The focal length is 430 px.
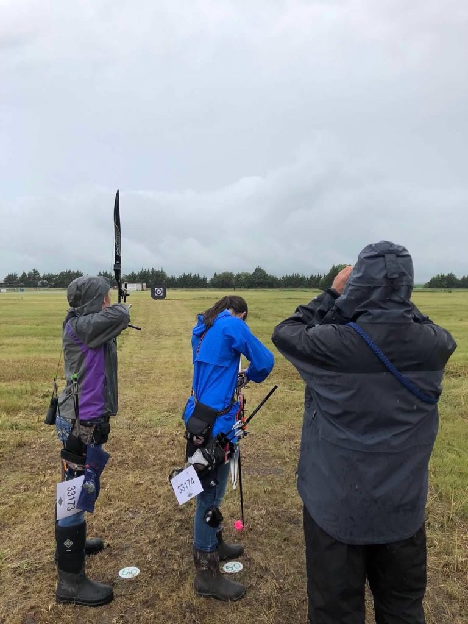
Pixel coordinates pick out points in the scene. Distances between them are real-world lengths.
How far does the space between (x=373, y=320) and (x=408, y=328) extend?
0.17 metres

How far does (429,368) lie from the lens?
2.08 m

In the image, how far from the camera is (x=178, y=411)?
848cm

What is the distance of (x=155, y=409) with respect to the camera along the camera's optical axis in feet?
28.3

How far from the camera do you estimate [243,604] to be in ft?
10.7

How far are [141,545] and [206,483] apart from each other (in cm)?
129

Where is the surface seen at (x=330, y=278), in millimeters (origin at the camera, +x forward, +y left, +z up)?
(4129, -938, 323)

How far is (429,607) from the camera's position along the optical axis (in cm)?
322

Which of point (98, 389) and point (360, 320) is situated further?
point (98, 389)

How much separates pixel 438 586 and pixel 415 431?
2.25 meters

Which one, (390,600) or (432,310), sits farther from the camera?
(432,310)

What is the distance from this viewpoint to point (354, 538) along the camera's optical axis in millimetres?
2109

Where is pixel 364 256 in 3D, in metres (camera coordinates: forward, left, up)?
(2.13, -0.66, 0.28)

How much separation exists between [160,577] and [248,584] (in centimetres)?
73

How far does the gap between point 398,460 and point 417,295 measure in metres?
84.3

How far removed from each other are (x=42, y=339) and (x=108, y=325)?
1769cm

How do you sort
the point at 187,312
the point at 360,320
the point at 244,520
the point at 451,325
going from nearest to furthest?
the point at 360,320 → the point at 244,520 → the point at 451,325 → the point at 187,312

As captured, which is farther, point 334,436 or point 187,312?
point 187,312

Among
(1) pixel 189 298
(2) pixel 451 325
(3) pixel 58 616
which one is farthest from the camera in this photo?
(1) pixel 189 298

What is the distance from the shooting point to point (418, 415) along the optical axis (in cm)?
209

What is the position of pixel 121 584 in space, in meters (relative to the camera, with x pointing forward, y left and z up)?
(3.49, 0.92, -2.23)

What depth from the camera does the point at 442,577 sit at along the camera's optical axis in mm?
3545

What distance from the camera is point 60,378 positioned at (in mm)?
11133
